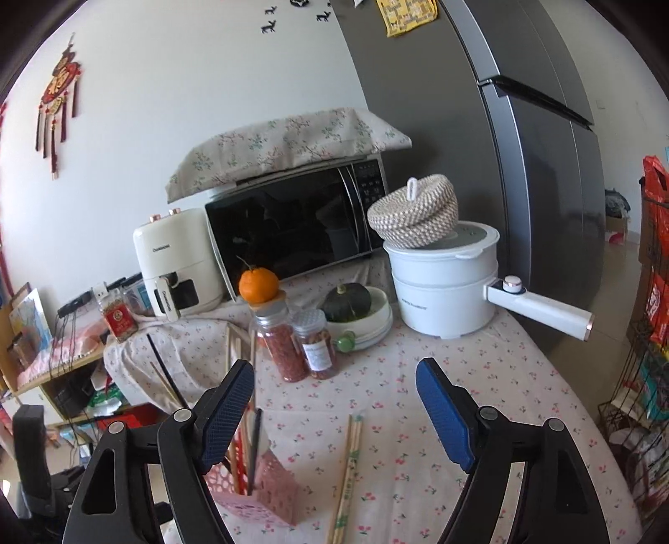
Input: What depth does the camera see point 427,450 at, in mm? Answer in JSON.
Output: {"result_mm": 271}
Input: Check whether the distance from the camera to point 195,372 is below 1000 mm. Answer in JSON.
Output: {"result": true}
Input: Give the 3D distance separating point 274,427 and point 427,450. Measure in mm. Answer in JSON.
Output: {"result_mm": 234}
